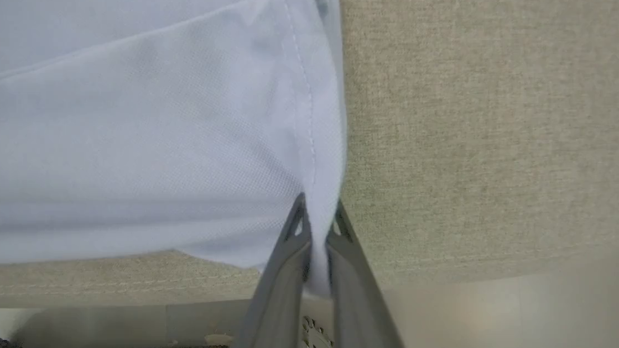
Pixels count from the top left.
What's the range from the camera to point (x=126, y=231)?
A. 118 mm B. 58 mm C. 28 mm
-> A
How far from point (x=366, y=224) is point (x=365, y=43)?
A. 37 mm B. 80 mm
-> B
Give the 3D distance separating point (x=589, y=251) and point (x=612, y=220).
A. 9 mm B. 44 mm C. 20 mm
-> C
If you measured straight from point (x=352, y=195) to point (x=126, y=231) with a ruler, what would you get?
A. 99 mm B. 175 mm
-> A
